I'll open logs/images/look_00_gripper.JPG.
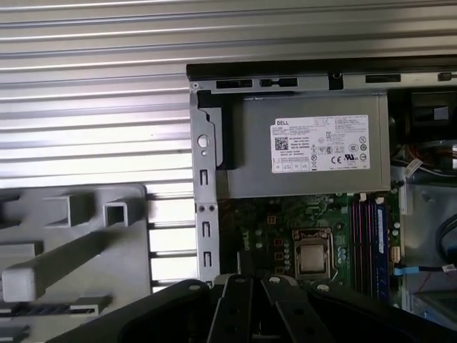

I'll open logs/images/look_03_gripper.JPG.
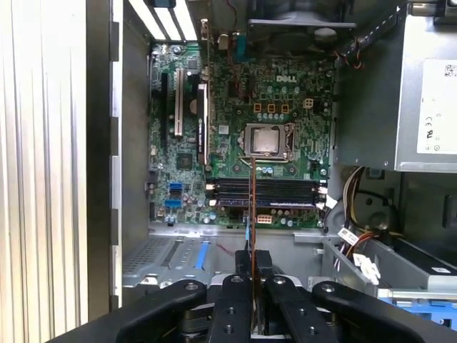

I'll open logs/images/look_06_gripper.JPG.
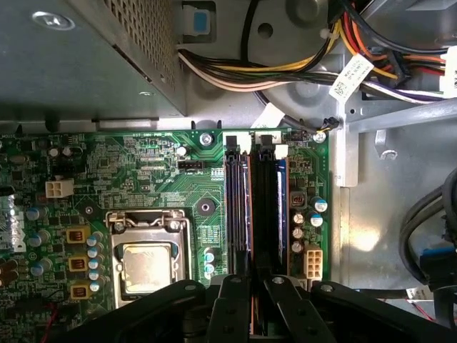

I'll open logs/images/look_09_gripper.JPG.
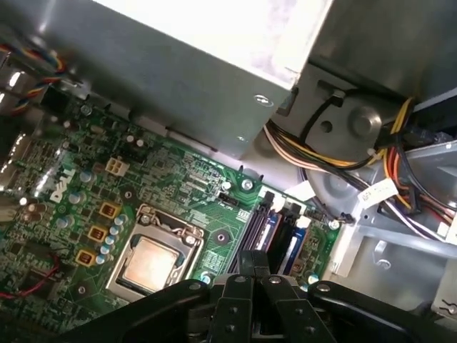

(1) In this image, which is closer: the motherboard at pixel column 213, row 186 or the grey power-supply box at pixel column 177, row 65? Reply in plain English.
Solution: Weighing the motherboard at pixel column 213, row 186 against the grey power-supply box at pixel column 177, row 65 for camera distance, the nearer is the grey power-supply box.
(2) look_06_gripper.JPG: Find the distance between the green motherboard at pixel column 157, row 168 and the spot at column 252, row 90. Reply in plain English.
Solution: A straight line from the green motherboard at pixel column 157, row 168 to the spot at column 252, row 90 would be 7.7 cm long.
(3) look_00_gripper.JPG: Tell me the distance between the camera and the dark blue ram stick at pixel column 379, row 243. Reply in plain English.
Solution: The dark blue ram stick at pixel column 379, row 243 is at a depth of 34.8 cm.
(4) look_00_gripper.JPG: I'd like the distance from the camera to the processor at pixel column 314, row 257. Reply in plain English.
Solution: The range from the camera to the processor at pixel column 314, row 257 is 36.0 cm.
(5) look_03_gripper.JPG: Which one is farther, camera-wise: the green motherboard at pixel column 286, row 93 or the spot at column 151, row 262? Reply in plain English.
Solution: Measured from the camera, the farther of the green motherboard at pixel column 286, row 93 and the spot at column 151, row 262 is the green motherboard at pixel column 286, row 93.
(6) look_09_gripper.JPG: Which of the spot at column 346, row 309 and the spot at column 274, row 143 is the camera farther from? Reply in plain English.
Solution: Between the spot at column 346, row 309 and the spot at column 274, row 143, the object deeper in the scene is the spot at column 274, row 143.
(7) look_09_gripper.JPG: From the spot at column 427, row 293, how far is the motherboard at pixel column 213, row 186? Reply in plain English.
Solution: As the crow flies, the spot at column 427, row 293 to the motherboard at pixel column 213, row 186 is 19.9 cm.
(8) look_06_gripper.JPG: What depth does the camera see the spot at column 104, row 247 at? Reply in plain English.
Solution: The camera is separated from the spot at column 104, row 247 by 18.0 cm.
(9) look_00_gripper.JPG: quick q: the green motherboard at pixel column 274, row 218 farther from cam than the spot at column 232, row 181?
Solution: Yes
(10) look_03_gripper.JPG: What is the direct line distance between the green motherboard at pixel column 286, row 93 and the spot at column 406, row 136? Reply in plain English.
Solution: The actual distance between the green motherboard at pixel column 286, row 93 and the spot at column 406, row 136 is close to 17.3 cm.
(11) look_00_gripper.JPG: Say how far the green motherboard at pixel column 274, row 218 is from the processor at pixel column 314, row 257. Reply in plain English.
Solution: The straight-line distance between the green motherboard at pixel column 274, row 218 and the processor at pixel column 314, row 257 is 7.2 cm.
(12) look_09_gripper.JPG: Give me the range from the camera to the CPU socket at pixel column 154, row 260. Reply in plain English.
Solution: The depth at the CPU socket at pixel column 154, row 260 is 19.9 cm.
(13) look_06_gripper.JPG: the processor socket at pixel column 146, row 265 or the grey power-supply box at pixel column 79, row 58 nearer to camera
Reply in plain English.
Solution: Of the grey power-supply box at pixel column 79, row 58 and the processor socket at pixel column 146, row 265, the one nearer the lens is the grey power-supply box.
